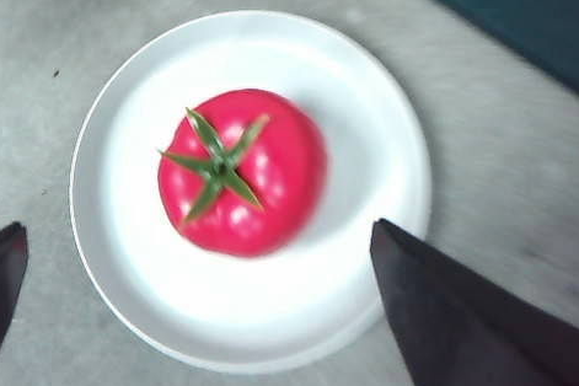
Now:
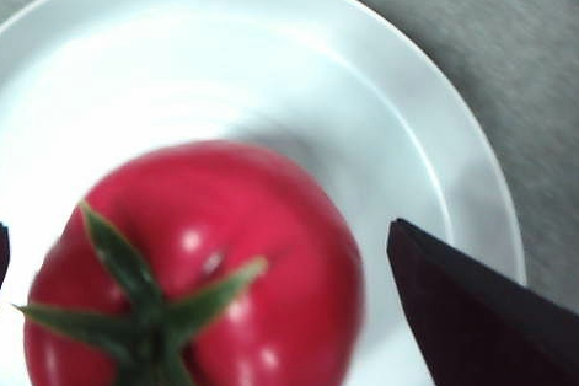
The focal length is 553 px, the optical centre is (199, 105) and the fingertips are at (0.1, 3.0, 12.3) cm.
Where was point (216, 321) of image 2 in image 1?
[247, 152]
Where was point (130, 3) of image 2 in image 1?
[201, 39]
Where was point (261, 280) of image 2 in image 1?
[266, 127]
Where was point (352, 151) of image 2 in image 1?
[331, 109]
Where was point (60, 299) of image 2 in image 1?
[180, 154]
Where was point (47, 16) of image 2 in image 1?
[156, 50]
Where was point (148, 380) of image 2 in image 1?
[219, 183]
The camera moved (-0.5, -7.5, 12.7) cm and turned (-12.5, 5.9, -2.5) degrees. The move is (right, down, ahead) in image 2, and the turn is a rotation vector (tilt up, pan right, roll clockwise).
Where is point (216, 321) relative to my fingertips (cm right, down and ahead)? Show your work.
Match in image 1: (247, 152)
Lens distortion: small
Without the rotation = (247, 152) rotated by (12.5, -5.9, 2.5) degrees = (190, 32)
Parallax in y = 32 − 321 = -289 px
Pixels from centre = 32 − 105 = -73 px
Depth = (focal length × move down − pixels from centre × move ahead) ÷ parallax = (553 × (-7.5) − (-73) × 12.7) ÷ (-289) = (-4147.5 − (-927.1)) ÷ (-289) = -3220.4 ÷ (-289) = 11.1 cm
Right of the camera = (x − centre x) × depth ÷ focal length = (216 − 199) × 11.1 ÷ 553 = 0.3 cm
Down from the camera = (y − centre y) × depth ÷ focal length = (321 − 105) × 11.1 ÷ 553 = 4.3 cm
From the fingertips = (right, down, depth) − fingertips = (0.3, 4.3, 11.1) − (0.1, 3.0, 12.3) = (0.2, 1.3, -1.2) cm
Between the fingers? yes
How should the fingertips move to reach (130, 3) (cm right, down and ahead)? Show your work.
Match in image 1: (201, 39)
Lens distortion: small
Without the rotation = (201, 39) rotated by (12.5, -5.9, 2.5) degrees = (148, -91)
Parallax in y = -91 − 3 = -94 px
Pixels from centre = -91 − 105 = -196 px
Depth = (focal length × move down − pixels from centre × move ahead) ÷ parallax = (553 × (-7.5) − (-196) × 12.7) ÷ (-94) = (-4147.5 − (-2489.2)) ÷ (-94) = -1658.3 ÷ (-94) = 17.6 cm
Right of the camera = (x − centre x) × depth ÷ focal length = (130 − 199) × 17.6 ÷ 553 = -2.2 cm
Down from the camera = (y − centre y) × depth ÷ focal length = (3 − 105) × 17.6 ÷ 553 = -3.2 cm
From the fingertips = (right, down, depth) − fingertips = (-2.2, -3.2, 17.6) − (0.1, 3.0, 12.3) = (-2.3, -6.2, 5.3) cm
Between the fingers? no
